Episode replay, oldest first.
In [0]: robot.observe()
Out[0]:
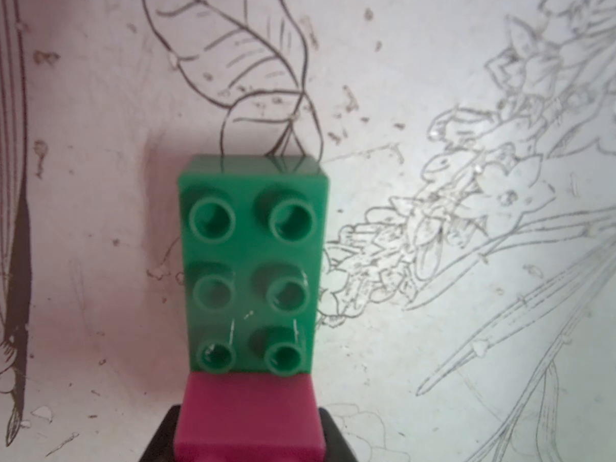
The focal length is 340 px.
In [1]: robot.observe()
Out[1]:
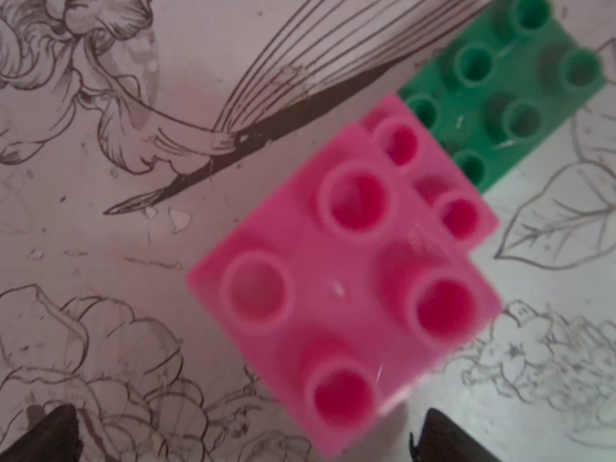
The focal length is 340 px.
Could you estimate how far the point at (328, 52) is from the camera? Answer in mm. It's about 106 millimetres away.
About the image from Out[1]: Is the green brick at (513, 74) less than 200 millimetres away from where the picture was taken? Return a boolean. True
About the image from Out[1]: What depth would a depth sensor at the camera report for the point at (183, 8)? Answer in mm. About 102 millimetres from the camera.
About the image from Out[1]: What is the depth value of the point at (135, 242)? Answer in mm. It's roughly 100 millimetres from the lens.
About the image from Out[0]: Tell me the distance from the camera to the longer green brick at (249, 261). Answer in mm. 81 millimetres or so.
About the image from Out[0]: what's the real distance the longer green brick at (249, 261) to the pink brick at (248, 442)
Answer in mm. The distance is about 37 millimetres.
